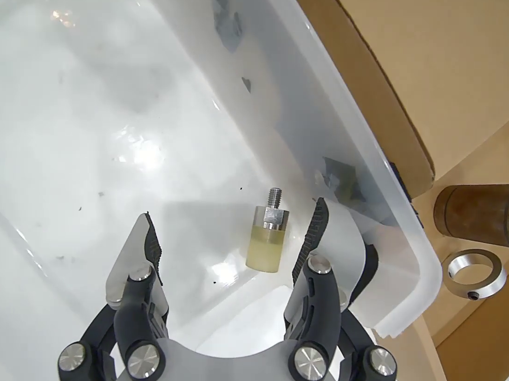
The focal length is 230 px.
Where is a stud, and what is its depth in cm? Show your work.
Pixel: (267, 242)
Edge pixels: (260, 271), (276, 188)
Size in pixels = sqrt((276 - 260)^2 + (271 - 188)^2) = 85 px
Actual size: about 6.1 cm
Distance = focal length * actual size / size in pixels = 230 * 6.1 / 85 = 16.5 cm
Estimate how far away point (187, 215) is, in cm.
16.7
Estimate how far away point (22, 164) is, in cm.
14.7
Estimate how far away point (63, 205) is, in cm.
15.4
